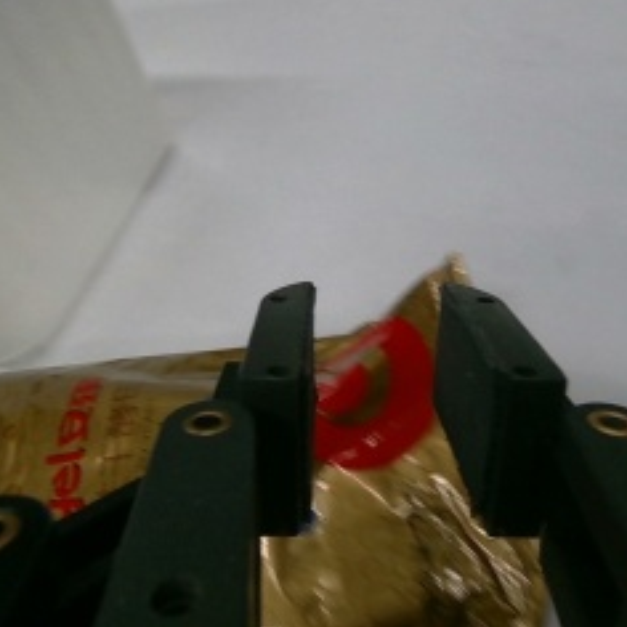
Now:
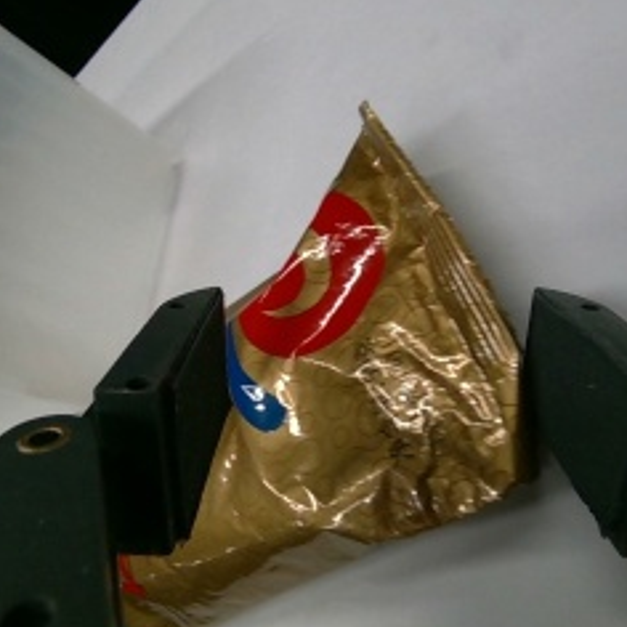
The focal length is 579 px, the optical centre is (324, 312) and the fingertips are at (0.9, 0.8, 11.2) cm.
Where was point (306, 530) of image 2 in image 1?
out of view
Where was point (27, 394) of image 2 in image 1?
out of view
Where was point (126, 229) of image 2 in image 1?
[100, 192]
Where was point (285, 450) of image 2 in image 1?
[309, 558]
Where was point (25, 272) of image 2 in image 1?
out of view
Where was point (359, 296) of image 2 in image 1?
[409, 435]
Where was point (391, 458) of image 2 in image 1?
[423, 610]
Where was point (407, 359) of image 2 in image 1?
[451, 519]
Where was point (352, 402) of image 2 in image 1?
[389, 538]
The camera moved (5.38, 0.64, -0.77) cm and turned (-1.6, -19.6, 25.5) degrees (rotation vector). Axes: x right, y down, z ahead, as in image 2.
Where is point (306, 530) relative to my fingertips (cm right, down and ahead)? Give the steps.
In image 1: out of view, so can't triangulate
Depth by eye ≈ 9.7 cm
Right of the camera = (x − centre x) × depth ÷ focal length = (306 − 324) × 9.7 ÷ 579 = -0.3 cm
Down from the camera = (y − centre y) × depth ÷ focal length = (530 − 312) × 9.7 ÷ 579 = 3.7 cm
From the fingertips = (right, down, depth) − fingertips = (-0.3, 3.7, 9.7) − (0.9, 0.8, 11.2) = (-1.2, 2.9, -1.5) cm
Is that point where the fingertips would close? no
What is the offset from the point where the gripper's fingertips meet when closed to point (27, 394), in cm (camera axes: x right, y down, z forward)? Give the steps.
In image 1: out of view, so can't triangulate
Depth by eye ≈ 21.2 cm
Right of the camera = (x − centre x) × depth ÷ focal length = (27 − 324) × 21.2 ÷ 579 = -10.9 cm
Down from the camera = (y − centre y) × depth ÷ focal length = (394 − 312) × 21.2 ÷ 579 = 3.0 cm
From the fingertips = (right, down, depth) − fingertips = (-10.9, 3.0, 21.2) − (0.9, 0.8, 11.2) = (-11.8, 2.2, 10.0) cm
Is that point where the fingertips would close? no
